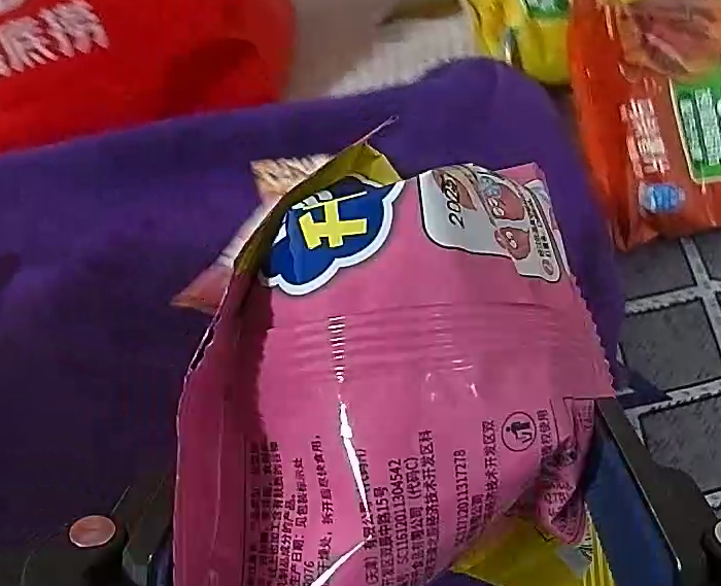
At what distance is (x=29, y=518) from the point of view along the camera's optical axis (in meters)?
0.221

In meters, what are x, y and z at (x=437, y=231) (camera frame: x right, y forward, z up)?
(0.011, 0.093, 0.009)

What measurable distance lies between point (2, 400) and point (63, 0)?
0.591 ft

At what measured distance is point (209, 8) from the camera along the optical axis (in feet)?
0.836

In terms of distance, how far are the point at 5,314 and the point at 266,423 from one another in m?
0.251

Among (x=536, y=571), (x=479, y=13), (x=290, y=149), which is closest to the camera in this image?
(x=536, y=571)

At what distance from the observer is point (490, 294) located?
9.3 centimetres

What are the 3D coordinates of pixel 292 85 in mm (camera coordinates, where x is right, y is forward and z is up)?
(-39, 339, 114)

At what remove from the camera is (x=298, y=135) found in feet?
0.888

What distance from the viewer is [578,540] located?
0.117 m

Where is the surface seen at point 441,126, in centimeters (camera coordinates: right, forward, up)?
(3.3, 25.6, 6.9)

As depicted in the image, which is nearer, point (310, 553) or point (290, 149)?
point (310, 553)

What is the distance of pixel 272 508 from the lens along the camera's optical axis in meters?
0.083

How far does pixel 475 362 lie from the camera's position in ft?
0.290

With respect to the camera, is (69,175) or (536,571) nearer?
(536,571)

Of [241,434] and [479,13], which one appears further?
[479,13]

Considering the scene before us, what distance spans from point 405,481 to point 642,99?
0.191 m

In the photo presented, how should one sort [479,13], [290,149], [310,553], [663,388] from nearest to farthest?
[310,553] → [663,388] → [290,149] → [479,13]

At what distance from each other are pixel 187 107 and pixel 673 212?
0.753ft

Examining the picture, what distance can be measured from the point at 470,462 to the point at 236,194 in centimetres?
21.7

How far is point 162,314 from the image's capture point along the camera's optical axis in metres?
0.262

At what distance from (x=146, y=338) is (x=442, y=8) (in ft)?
0.840

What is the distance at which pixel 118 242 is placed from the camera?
28.6 cm
